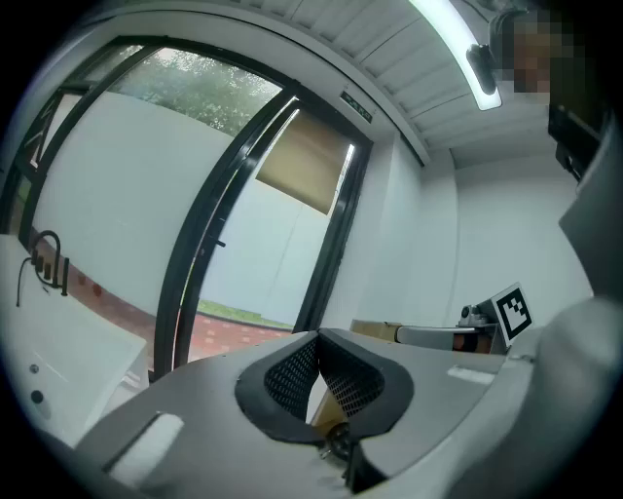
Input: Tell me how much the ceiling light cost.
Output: The photo can't show what the ceiling light cost.
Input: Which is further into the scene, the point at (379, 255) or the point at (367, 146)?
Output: The point at (367, 146).
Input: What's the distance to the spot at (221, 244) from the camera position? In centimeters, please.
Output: 73.7 centimetres.
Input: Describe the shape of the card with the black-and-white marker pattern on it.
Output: The card is a flat, four-sided shape that looks roughly square.
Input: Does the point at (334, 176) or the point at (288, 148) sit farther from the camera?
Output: The point at (334, 176).
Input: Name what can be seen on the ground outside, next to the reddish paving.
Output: A strip of green grass.
